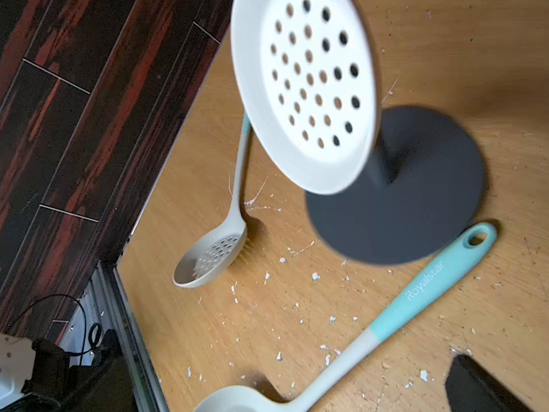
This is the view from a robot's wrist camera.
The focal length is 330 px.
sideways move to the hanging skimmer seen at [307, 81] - Right: 1.4 centimeters.
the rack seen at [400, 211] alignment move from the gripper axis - Right: 9.9 centimeters, then down: 5.4 centimeters.
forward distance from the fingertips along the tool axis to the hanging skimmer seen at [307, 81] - 11.7 centimeters.
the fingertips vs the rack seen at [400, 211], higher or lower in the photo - Lower.
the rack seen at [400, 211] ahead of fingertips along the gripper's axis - 17.7 centimeters.
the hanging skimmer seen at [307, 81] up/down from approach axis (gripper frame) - Up: 5.6 centimeters.
